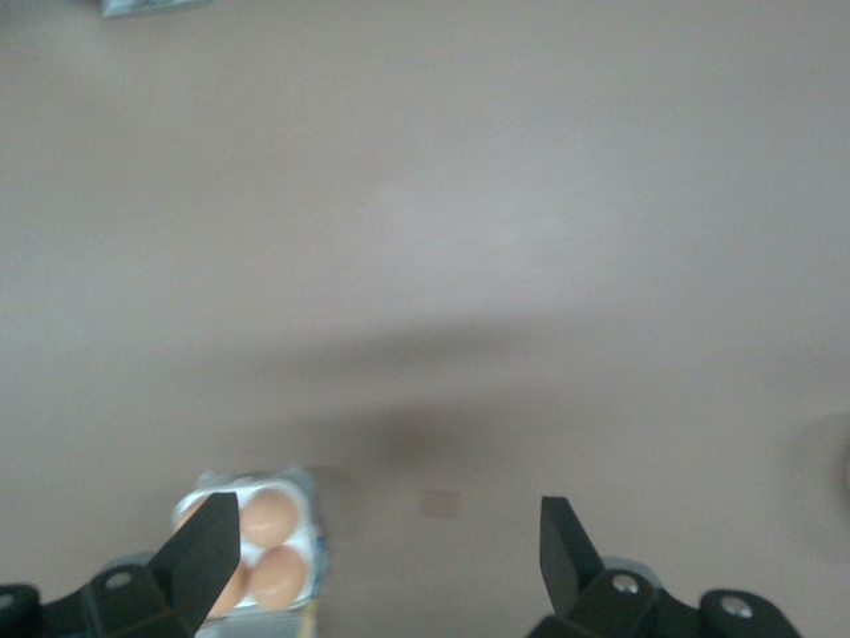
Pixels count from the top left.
How far forward of the tool tip is the box at (294, 495), along the tool axis?
Answer: Roughly 8.9 in.
Is the box at (294, 495) to your left, gripper-wise? True or false?
Answer: True.
